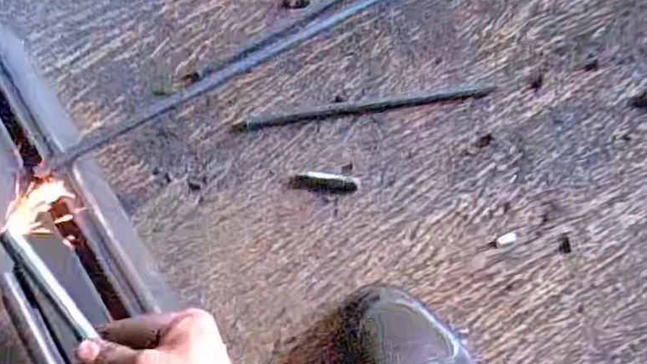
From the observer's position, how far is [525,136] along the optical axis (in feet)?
2.108

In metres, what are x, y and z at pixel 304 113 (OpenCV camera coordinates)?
(-0.020, -0.076, 0.647)

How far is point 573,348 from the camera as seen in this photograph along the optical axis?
0.579 metres

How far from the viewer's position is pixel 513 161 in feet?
2.070

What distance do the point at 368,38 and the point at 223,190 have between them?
239 mm

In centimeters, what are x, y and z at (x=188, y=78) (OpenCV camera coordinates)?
(-15.1, -11.6, 66.0)

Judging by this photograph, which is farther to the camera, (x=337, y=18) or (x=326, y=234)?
(x=337, y=18)

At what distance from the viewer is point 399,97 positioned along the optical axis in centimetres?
65.2

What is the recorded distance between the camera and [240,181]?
62.6 cm

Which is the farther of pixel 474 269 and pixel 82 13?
pixel 82 13

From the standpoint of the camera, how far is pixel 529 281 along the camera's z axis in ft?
1.947

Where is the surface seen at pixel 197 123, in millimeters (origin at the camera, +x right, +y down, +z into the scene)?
(-137, -63, 641)

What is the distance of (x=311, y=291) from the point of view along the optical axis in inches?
23.32

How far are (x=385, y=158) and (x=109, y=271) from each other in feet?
0.977

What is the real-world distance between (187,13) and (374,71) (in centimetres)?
22.8

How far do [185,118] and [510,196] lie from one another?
1.172 ft

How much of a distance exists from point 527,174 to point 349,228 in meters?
0.198

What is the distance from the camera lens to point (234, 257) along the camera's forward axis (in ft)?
1.978

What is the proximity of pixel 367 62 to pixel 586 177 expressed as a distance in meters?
0.267

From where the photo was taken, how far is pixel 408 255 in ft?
1.975
